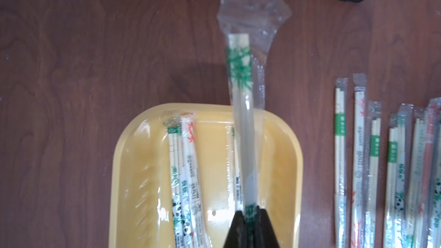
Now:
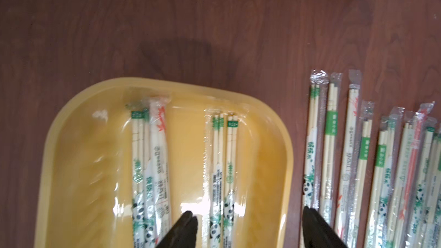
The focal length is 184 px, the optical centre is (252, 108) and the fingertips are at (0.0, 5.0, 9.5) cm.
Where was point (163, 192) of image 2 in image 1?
[195, 193]
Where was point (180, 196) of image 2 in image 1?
[210, 196]
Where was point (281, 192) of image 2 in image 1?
[294, 191]
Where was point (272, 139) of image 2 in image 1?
[284, 144]
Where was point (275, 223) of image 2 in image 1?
[291, 220]
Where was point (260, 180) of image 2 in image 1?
[277, 180]
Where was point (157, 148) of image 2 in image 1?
[189, 156]
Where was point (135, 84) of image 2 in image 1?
[170, 107]
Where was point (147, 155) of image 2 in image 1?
[181, 163]
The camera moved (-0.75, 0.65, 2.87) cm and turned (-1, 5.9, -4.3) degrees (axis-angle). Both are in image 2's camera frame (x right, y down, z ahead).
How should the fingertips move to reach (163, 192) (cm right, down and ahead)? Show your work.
In image 1: (195, 193)
Lens distortion: small
Without the rotation = (195, 193) rotated by (1, -5.9, 4.3) degrees = (168, 187)
Disparity in x = 168 - 163 = 5 px, too small to triangulate
Depth by eye ≈ 17.5 cm
Right of the camera ≈ -8.4 cm
Down from the camera ≈ 7.5 cm
Offset = (right, down, depth) - fingertips = (-8.4, 7.5, 17.5) - (0.0, 5.0, 9.5) = (-8.4, 2.5, 8.0) cm
Would closing now pinch that exact spot? no
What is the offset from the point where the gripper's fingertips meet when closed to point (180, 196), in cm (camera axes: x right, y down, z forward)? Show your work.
In image 1: (210, 196)
Lens distortion: small
Without the rotation = (210, 196) rotated by (1, -5.9, 4.3) degrees = (183, 191)
Disparity in y = 191 - 196 = -5 px, too small to triangulate
Depth by eye ≈ 19.0 cm
Right of the camera ≈ -7.4 cm
Down from the camera ≈ 8.5 cm
Offset = (right, down, depth) - fingertips = (-7.4, 8.5, 19.0) - (0.0, 5.0, 9.5) = (-7.4, 3.5, 9.5) cm
Would closing now pinch that exact spot? no
